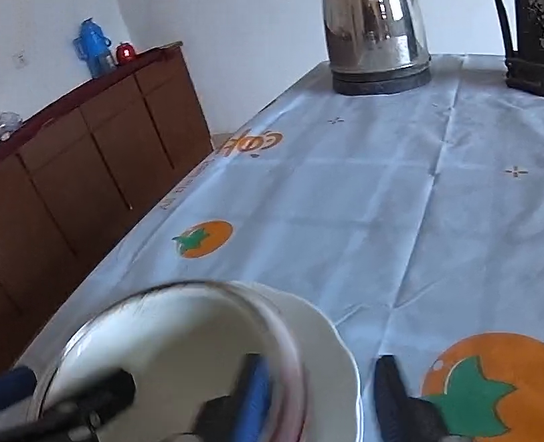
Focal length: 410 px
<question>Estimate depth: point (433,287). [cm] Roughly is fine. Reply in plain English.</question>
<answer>From the viewpoint of this photo, point (433,287) is 25 cm away.</answer>
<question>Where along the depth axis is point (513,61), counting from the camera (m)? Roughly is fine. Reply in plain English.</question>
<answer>Seen from the camera, point (513,61) lies at a depth of 0.47 m.</answer>
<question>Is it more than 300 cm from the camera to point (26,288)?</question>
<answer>no</answer>
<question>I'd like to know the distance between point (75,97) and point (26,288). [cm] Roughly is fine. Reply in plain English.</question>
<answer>distance from point (75,97) to point (26,288) is roughly 99 cm</answer>
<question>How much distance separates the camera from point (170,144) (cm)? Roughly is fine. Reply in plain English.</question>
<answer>Point (170,144) appears at a camera distance of 238 cm.</answer>
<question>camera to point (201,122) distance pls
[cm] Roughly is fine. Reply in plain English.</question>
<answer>The distance between the lens and point (201,122) is 260 cm.</answer>
